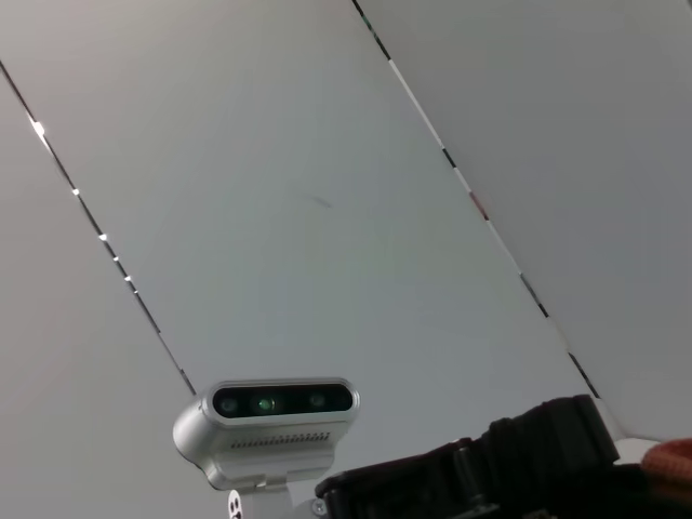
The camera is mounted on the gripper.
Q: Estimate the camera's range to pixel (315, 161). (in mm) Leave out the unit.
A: 780
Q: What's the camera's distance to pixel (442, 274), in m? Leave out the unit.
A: 0.790
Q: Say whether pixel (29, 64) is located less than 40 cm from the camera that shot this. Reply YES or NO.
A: NO.
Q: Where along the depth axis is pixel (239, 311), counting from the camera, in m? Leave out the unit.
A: 0.742
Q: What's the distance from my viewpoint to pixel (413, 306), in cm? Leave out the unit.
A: 77.9
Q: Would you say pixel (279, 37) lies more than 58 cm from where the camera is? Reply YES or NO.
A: YES.
